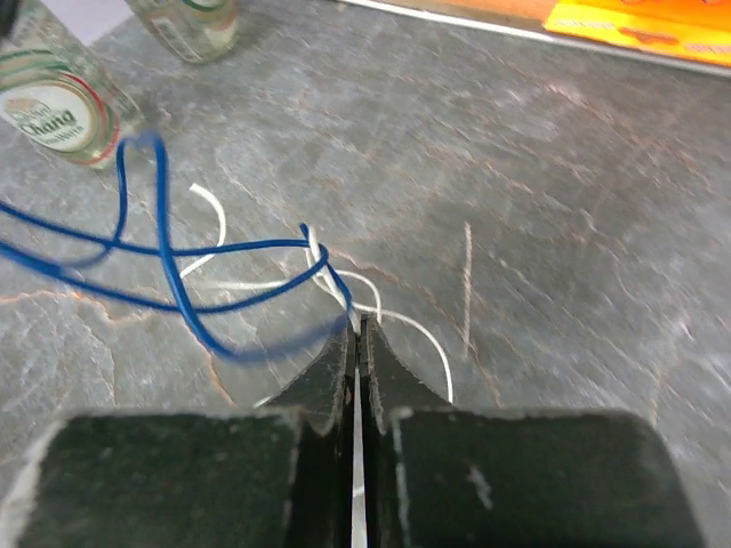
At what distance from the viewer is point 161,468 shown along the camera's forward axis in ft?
0.104

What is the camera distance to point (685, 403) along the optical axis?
0.175 meters

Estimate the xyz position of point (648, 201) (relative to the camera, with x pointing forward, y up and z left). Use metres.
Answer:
(0.209, 0.035, -0.134)

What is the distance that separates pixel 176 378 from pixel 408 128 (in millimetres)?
190

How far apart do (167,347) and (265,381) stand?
0.065 meters

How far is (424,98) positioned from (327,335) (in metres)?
0.151

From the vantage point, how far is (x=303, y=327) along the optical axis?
0.230 meters

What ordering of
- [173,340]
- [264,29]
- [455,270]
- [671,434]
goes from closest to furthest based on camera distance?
1. [671,434]
2. [455,270]
3. [173,340]
4. [264,29]

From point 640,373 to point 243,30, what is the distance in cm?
34.1

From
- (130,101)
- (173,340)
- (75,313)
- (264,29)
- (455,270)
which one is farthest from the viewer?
(264,29)

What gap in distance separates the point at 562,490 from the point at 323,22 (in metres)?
0.346

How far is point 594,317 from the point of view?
196mm

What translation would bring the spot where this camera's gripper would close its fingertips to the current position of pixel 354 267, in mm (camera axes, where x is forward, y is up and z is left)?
(86, 22, 2)

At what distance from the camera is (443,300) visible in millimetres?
216

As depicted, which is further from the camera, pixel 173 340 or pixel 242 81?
pixel 242 81

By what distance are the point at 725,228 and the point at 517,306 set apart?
0.316ft

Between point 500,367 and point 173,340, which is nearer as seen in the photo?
point 500,367

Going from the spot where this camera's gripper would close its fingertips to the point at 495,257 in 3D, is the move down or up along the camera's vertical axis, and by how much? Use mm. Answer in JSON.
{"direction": "up", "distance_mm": 27}

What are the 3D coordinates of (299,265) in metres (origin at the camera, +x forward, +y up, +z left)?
(0.244, 0.005, 0.035)

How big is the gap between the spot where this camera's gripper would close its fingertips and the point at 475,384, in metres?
0.078

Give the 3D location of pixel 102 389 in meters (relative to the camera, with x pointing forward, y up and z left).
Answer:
(0.247, -0.064, 0.146)

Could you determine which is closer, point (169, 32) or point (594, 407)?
point (594, 407)

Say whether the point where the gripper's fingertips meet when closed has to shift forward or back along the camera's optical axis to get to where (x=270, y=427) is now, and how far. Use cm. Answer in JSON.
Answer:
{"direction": "back", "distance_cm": 11.6}

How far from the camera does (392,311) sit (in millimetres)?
221

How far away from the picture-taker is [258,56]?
318mm

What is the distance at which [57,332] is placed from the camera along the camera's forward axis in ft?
0.887

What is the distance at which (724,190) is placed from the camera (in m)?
0.202
